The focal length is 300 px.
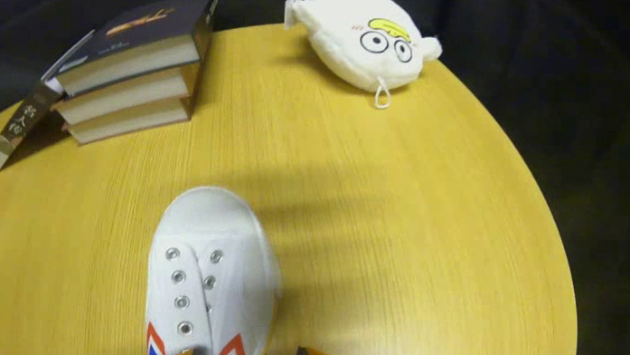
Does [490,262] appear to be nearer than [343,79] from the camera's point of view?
Yes

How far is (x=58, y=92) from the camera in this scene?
0.766 ft

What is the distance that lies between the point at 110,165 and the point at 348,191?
0.260 metres

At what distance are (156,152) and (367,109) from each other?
0.776ft

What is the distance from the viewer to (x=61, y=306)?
172 mm

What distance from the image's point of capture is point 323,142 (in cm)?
29.1

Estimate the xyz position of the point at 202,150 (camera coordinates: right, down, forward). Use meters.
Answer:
(-0.112, -0.034, 0.287)

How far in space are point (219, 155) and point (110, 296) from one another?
0.602 ft

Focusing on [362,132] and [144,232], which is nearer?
[144,232]

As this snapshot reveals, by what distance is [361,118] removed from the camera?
12.42 inches

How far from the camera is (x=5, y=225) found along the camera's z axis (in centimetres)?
22.9

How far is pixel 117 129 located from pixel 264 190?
8.67 inches

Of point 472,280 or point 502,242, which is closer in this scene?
point 472,280

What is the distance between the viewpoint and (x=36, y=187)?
10.49 inches

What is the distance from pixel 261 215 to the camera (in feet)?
0.777

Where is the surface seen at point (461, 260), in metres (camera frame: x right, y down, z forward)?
(0.123, 0.068, 0.214)

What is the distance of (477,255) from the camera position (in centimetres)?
21.7

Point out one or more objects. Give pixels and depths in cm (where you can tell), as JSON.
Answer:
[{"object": "shoe", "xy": [211, 298]}, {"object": "table", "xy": [406, 262], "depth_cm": 21.2}, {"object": "plush toy", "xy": [365, 40], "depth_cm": 29.7}]
